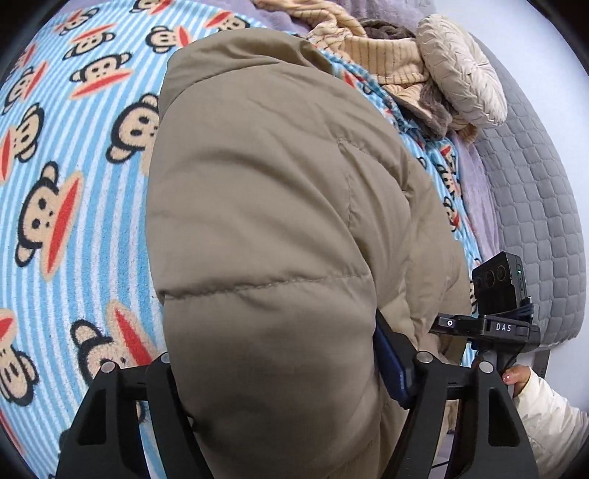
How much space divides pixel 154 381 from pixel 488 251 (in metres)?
0.647

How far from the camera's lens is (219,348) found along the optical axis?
57mm

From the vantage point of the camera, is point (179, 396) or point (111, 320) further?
point (111, 320)

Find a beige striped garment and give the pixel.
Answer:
[375, 55]

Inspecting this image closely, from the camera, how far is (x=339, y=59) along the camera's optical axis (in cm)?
29.0

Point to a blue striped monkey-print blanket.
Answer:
[74, 184]

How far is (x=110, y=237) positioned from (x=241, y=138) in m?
0.129

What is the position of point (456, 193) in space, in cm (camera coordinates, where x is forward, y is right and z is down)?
(39.9, 35.3, -12.8)

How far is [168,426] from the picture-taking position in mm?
42

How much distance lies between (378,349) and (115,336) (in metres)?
0.160

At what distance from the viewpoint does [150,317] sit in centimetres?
12.5

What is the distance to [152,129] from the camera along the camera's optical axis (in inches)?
5.94

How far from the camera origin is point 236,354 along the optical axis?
2.25 inches

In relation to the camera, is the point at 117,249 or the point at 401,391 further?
the point at 117,249

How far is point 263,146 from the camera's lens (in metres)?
0.069

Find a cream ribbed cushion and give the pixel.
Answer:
(459, 70)

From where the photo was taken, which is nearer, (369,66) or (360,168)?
(360,168)

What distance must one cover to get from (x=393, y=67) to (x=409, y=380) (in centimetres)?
57.1

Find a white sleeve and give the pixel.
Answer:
(544, 405)

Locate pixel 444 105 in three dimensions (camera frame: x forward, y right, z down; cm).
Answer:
(37.8, 36.0, -35.6)

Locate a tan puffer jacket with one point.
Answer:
(257, 184)

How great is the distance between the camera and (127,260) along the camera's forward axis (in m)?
0.127
